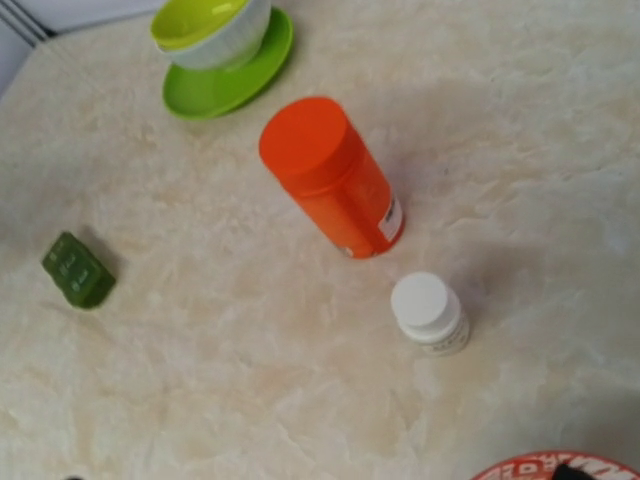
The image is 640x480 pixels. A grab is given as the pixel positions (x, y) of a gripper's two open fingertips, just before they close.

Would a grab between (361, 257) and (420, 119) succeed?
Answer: No

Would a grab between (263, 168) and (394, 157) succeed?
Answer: Yes

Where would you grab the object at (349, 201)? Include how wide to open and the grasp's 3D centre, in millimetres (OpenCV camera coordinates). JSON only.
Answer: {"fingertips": [[272, 203], [377, 129]], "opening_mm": 73, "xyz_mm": [5, -42, 286]}

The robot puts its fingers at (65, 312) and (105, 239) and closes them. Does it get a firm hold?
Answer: Yes

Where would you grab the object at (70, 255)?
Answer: [[63, 301], [104, 246]]

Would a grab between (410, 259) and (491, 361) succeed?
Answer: Yes

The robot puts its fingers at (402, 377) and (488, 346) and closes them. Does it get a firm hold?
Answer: No

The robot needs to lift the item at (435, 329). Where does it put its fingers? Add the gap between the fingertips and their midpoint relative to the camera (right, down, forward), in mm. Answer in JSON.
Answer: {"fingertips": [[392, 348], [474, 293]], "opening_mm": 54, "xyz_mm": [64, 44, 269]}

